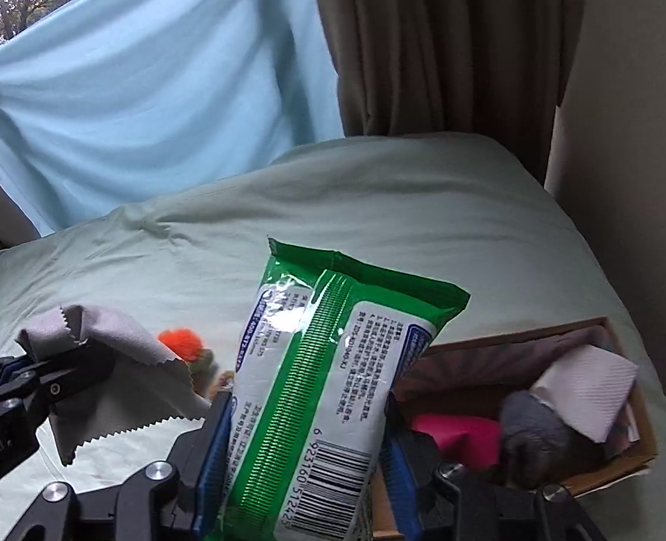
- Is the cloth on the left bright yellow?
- No, it's grey.
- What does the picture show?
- A gripper holds a green and white packet over a pale bed, with a cardboard box of items on the right, a grey cloth held on the left, and blue and brown curtains behind.
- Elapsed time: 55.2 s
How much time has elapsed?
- 55.2 seconds have elapsed.
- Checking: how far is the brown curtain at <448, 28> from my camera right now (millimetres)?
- 584 millimeters.
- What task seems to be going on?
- The grippers seem to be moving items into or out of a cardboard box on a bed.
